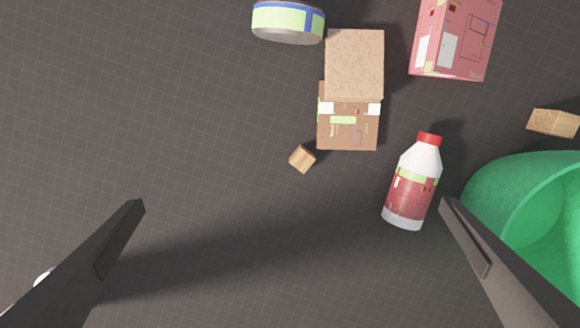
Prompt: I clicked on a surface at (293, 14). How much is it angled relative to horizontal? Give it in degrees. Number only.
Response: 7

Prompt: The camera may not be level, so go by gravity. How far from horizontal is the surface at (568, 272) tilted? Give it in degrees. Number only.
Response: 77

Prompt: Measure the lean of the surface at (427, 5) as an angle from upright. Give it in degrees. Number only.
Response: 0

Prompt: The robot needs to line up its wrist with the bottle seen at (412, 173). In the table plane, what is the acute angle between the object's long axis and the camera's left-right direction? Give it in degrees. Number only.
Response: 76

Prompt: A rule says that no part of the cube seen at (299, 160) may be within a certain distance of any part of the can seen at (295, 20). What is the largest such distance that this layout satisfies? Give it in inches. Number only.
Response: 5.3

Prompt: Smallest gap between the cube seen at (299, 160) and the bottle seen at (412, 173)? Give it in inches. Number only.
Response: 4.5

